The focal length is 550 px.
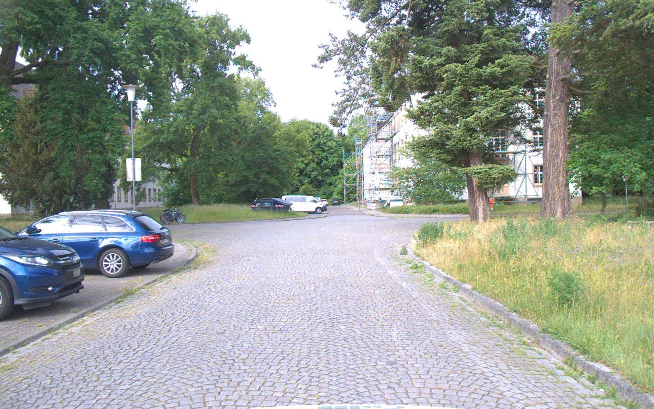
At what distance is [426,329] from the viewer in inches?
259

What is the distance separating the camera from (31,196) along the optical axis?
48.0m

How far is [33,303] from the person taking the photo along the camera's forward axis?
312 inches

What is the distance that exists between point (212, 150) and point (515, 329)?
62.2 metres

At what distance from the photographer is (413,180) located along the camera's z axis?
160 ft

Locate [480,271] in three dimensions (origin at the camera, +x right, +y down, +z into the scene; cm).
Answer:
(272, 123, 1009)

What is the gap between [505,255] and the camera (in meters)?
10.6

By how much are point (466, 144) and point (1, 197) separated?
168 ft

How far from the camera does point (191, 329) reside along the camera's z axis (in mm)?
6902

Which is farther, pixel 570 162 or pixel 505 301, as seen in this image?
pixel 570 162

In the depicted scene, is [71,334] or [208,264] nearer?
[71,334]

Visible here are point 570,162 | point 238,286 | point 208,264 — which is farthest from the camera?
point 570,162

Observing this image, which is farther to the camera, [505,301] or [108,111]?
[108,111]

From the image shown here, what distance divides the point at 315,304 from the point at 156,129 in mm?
59695

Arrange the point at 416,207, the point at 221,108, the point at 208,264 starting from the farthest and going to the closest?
the point at 221,108 → the point at 416,207 → the point at 208,264

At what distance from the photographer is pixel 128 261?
1247 cm

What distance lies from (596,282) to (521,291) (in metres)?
1.26

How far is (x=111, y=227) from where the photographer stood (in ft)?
42.1

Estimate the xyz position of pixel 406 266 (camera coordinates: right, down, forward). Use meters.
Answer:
(1.78, 1.50, 13.25)

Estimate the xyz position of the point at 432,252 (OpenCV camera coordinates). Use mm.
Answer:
(2562, 1239, 14063)

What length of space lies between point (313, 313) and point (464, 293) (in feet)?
10.1

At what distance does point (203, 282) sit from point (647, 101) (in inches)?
667

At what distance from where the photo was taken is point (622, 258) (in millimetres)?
8572
